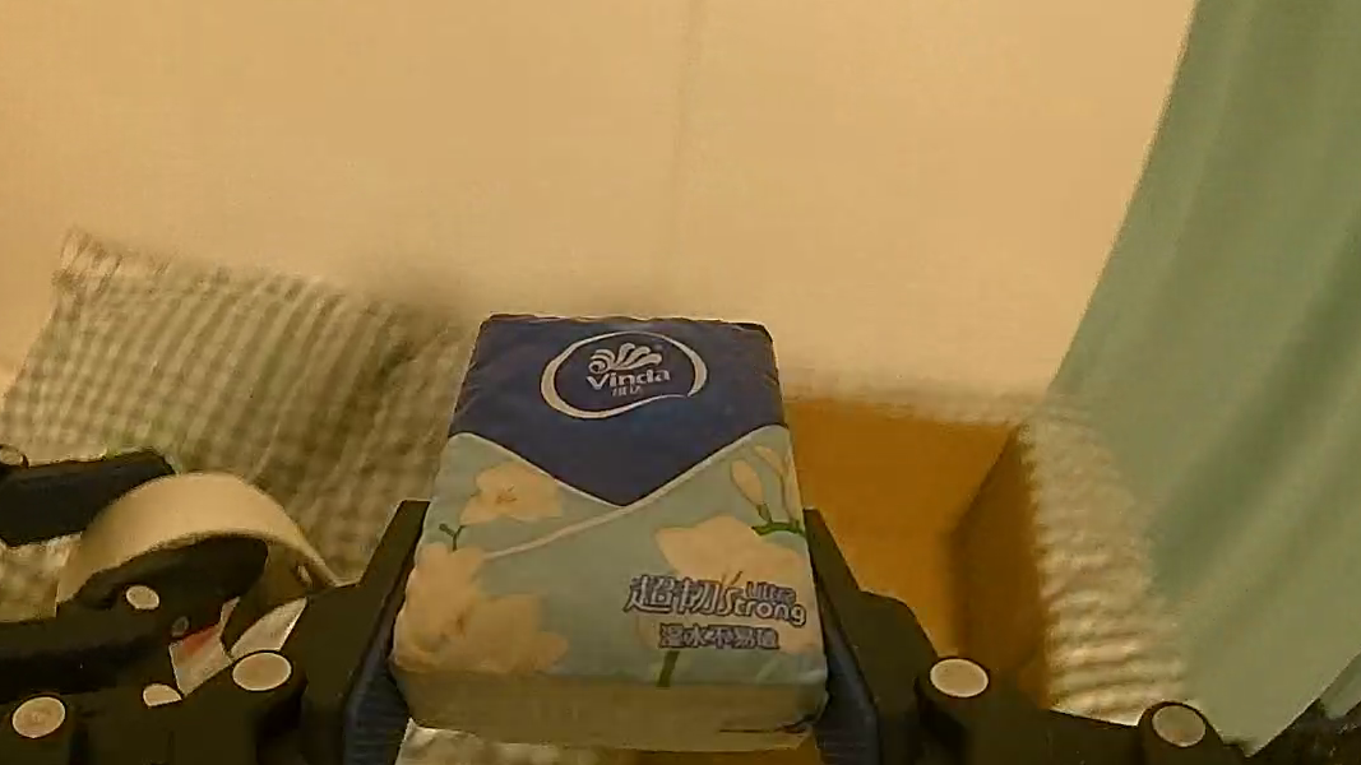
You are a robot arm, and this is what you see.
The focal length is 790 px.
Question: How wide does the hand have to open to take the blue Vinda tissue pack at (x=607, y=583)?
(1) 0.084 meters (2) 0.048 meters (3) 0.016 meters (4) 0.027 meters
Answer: 2

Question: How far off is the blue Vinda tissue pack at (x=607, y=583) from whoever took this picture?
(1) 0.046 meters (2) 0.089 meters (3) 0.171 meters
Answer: 2

